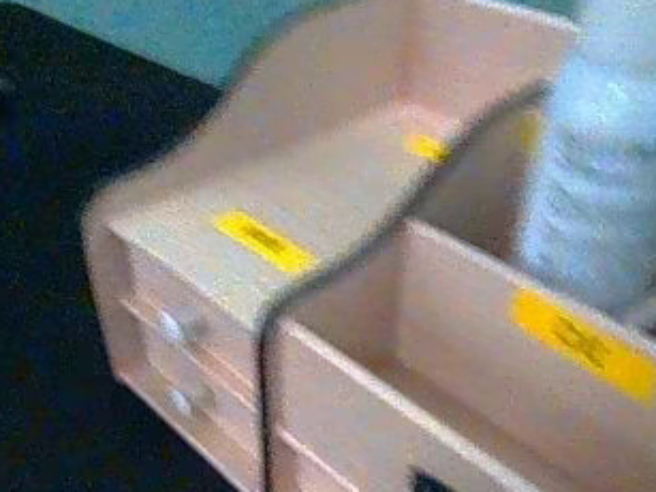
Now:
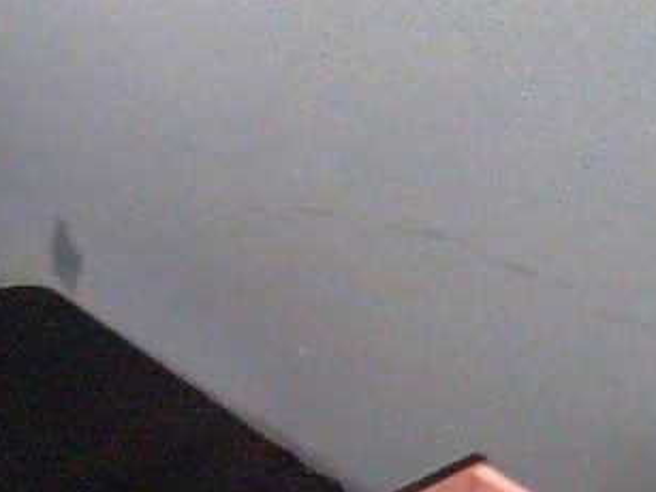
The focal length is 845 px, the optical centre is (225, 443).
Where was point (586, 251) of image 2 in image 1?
out of view
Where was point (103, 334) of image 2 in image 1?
[70, 32]
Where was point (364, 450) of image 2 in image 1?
hidden
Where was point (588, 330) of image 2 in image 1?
out of view
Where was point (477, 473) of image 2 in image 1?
out of view
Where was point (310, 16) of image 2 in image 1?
out of view
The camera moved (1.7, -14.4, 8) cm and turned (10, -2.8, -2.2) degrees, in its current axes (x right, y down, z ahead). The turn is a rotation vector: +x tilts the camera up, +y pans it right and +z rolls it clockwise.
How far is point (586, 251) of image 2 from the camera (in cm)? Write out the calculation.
Same point in image 1: out of view, so can't triangulate
Estimated depth ≈ 33.6 cm
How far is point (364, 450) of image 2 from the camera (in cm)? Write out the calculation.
Same point in image 1: hidden, so can't triangulate
Estimated depth ≈ 51.6 cm
